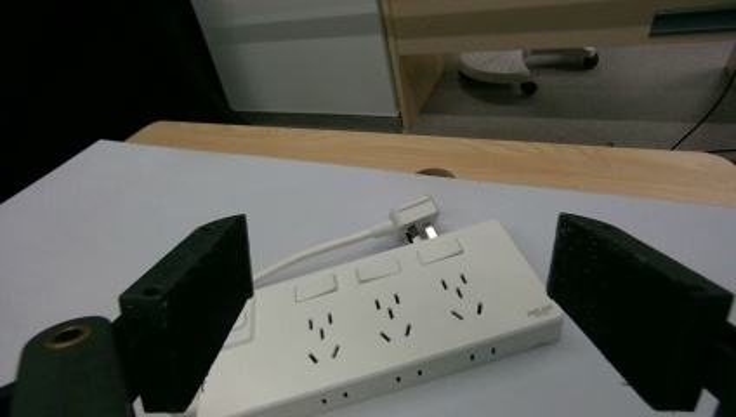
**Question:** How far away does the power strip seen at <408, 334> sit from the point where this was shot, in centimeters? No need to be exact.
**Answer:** 22 centimeters or so.

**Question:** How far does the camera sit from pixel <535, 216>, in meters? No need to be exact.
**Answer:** I'd estimate 0.30 meters.

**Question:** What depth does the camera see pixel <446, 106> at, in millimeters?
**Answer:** I'd estimate 1718 millimeters.

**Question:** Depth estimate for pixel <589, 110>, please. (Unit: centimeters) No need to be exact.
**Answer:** The camera is 148 centimeters from pixel <589, 110>.

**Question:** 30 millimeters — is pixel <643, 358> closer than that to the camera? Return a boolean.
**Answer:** false

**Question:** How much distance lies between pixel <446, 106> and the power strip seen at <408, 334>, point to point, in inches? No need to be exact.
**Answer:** About 64 inches, straight-line.

